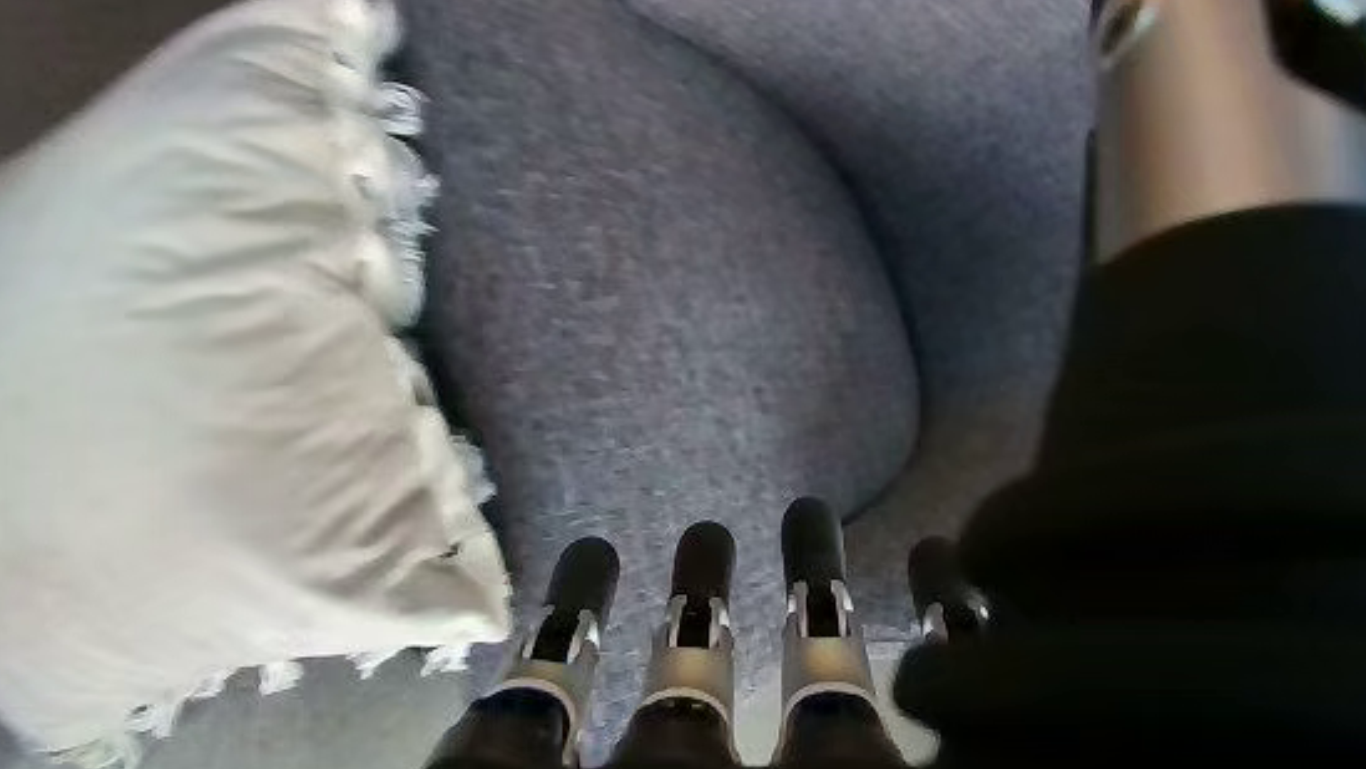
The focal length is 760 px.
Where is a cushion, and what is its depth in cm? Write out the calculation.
Location: (190, 421)
Endpoints: (131, 70), (244, 669)
Size in the image = √((244 - 131)² + (669 - 70)²) = 610 px
True size ≈ 32.8 cm
Distance from the camera = focal length × true size / size in the image = 760 × 32.8 / 610 = 40.9 cm
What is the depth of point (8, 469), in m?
0.403
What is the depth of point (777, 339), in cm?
65.3
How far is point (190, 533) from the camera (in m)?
0.371
